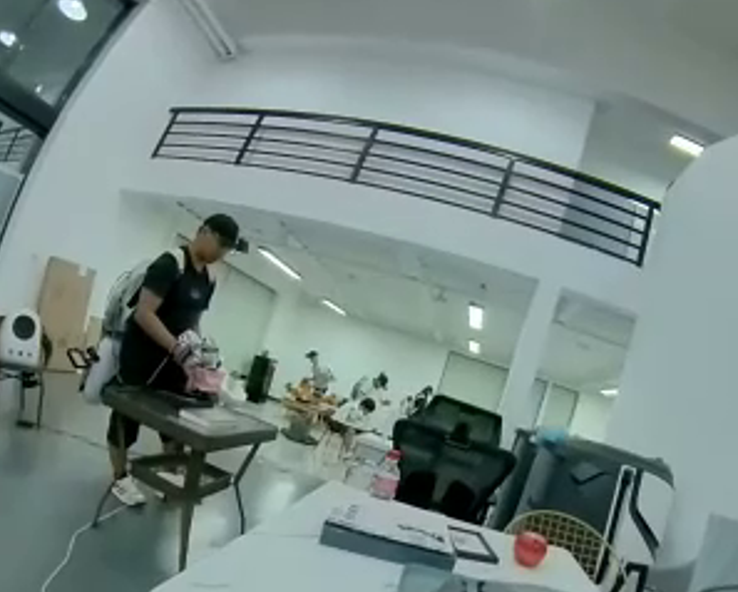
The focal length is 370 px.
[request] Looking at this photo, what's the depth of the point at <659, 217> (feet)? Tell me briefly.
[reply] 9.9 feet or so.
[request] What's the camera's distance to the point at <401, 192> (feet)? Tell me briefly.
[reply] Approximately 12.5 feet.
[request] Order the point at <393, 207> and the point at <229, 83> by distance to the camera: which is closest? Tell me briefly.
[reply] It's the point at <393, 207>.
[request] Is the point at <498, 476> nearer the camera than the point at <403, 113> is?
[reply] Yes
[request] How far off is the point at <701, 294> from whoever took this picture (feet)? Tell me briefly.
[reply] The camera is 6.0 feet from the point at <701, 294>.
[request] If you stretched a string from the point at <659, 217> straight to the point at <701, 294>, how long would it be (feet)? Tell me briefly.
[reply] Roughly 5.1 feet in a straight line.
